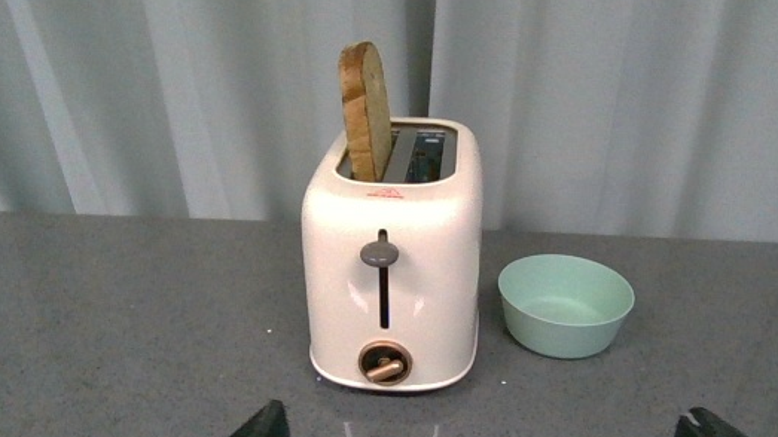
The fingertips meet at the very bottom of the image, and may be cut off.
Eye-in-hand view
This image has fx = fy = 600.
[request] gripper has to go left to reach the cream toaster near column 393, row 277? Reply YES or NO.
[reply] YES
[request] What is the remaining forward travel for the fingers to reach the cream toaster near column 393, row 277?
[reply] 27.5cm
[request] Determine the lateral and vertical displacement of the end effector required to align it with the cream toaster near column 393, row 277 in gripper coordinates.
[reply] left 2.9cm, down 11.5cm
